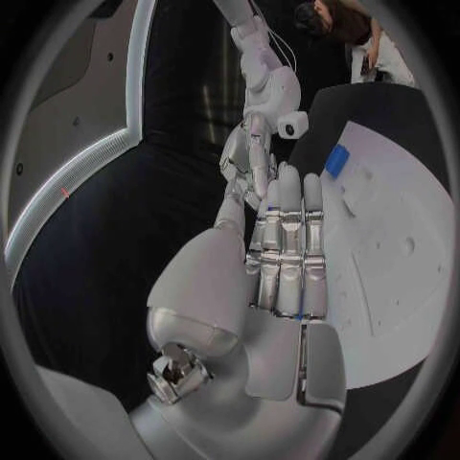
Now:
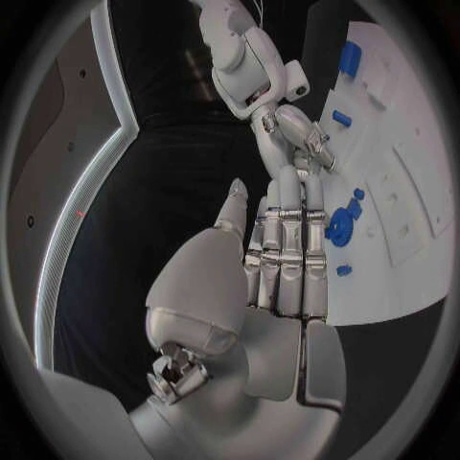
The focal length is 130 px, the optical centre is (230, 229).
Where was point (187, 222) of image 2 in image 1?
[164, 252]
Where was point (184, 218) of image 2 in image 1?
[162, 247]
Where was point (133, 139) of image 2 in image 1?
[134, 145]
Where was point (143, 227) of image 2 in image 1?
[120, 238]
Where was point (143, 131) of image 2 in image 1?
[144, 142]
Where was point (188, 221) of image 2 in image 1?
[165, 251]
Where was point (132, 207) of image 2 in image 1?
[115, 213]
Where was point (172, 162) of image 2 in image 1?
[163, 186]
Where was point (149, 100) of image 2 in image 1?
[158, 116]
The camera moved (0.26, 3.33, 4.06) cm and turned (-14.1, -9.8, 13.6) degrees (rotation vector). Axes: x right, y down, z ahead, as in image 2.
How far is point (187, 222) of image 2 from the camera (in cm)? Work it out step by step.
Same point in image 1: (164, 252)
Lens distortion: too large to triangulate
Estimated depth ≈ 80.5 cm
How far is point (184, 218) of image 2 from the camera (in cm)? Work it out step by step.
Same point in image 1: (162, 247)
Lens distortion: too large to triangulate
Estimated depth ≈ 81.8 cm
